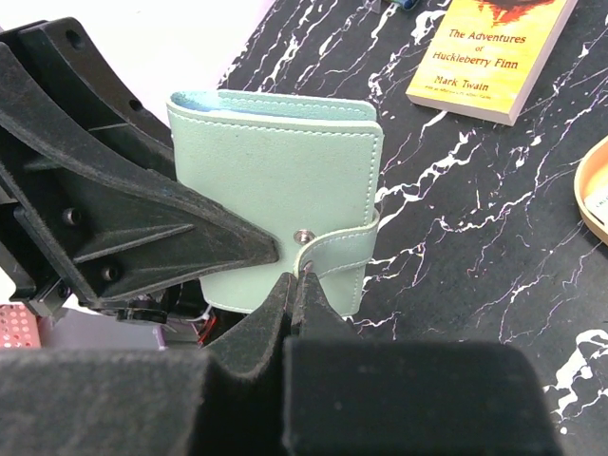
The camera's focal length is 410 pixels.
Query: Would you say pixel <142, 316> sits under 0.8 m away from the camera? Format: JSON
Result: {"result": true}
Query: Find which of pixel <561, 326> and pixel <282, 290> lies farther from the camera. Format: JSON
Result: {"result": "pixel <561, 326>"}
Query: How far is pixel <108, 108> to pixel <406, 283>, in m? Format: JSON
Result: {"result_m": 0.286}
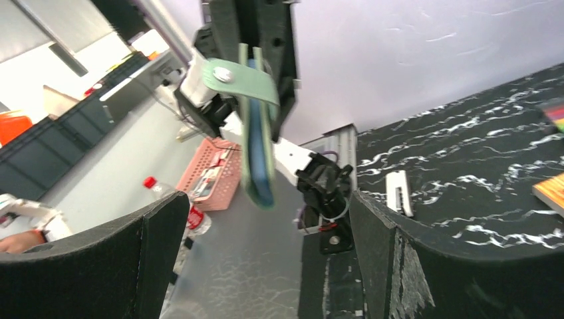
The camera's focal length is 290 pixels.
Query: Would you say pixel <469, 24> sits under 0.31 m away from the camera? Format: JSON
Result: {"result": false}
Query: Find which of pixel <214, 304> and pixel <239, 35> lies farther from the camera. Format: JSON
Result: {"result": "pixel <214, 304>"}
Query: How far is pixel <316, 104> to pixel <214, 304>, in m? Format: JSON
Result: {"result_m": 0.561}
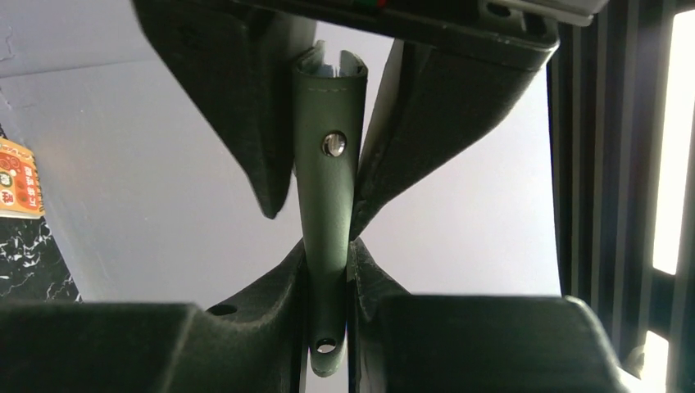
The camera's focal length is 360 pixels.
Query: Would you say pixel <288, 208> sits under 0.4 m away from the camera? Format: JSON
Result: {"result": false}
Query: Find which of pixel <293, 237> and pixel <179, 322> lies farther from the camera. Format: JSON
Result: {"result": "pixel <293, 237>"}
Query: How far is pixel <293, 237> to pixel <2, 178>, in m? Format: JSON
Result: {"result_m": 0.428}
